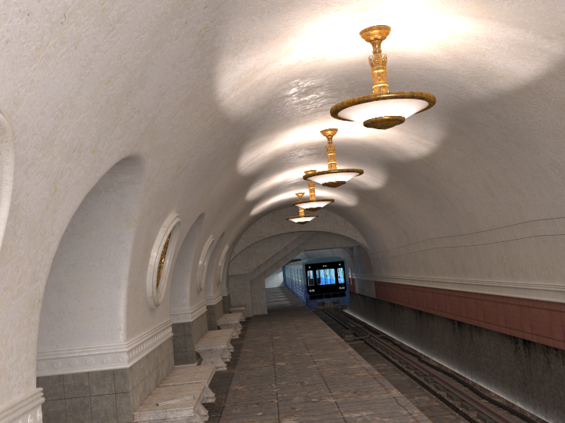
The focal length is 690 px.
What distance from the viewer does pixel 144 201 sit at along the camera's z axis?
6761mm

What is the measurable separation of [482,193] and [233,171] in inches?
161

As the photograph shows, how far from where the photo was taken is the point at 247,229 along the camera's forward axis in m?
25.6

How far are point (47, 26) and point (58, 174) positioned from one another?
4.03 feet

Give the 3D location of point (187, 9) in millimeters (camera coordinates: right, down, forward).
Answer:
(-580, -1240, 4304)

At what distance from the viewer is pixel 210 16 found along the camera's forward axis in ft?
15.4

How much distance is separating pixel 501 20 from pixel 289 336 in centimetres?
1309

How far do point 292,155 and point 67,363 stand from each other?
7291 mm

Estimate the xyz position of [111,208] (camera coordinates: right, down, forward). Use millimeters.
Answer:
(-1616, -25, 6630)

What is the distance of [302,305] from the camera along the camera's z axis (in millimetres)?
31590

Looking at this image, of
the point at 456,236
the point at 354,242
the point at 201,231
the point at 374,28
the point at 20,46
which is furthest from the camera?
the point at 354,242

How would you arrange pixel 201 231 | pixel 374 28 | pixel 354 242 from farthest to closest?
pixel 354 242, pixel 201 231, pixel 374 28

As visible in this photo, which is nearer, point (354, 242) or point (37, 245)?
point (37, 245)

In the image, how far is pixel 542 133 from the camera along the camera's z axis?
807cm

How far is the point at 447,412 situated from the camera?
12768mm

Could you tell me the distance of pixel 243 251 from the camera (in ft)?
87.1

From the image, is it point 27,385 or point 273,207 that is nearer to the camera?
point 27,385

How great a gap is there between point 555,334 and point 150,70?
774 cm

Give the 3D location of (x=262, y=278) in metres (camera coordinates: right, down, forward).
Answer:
(-0.82, 2.71, 28.03)

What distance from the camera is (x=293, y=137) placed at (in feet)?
37.5

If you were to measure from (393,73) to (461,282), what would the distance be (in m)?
7.46

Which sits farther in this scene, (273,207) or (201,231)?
(273,207)

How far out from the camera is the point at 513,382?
12209 mm
